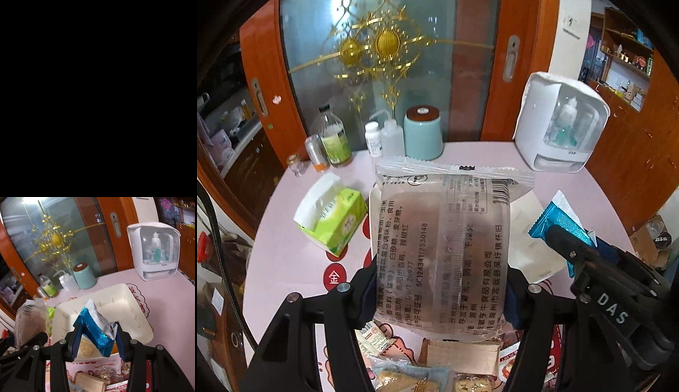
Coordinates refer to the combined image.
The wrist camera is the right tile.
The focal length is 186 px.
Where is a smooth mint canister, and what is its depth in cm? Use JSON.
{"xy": [423, 135], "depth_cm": 44.6}
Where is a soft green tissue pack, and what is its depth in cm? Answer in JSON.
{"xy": [338, 219], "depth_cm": 31.1}
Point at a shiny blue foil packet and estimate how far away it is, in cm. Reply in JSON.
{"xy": [554, 219], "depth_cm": 13.5}
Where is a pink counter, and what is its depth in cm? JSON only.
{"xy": [287, 256], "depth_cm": 31.5}
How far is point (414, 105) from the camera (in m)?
0.498
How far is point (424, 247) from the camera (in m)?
0.085
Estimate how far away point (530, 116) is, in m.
0.433
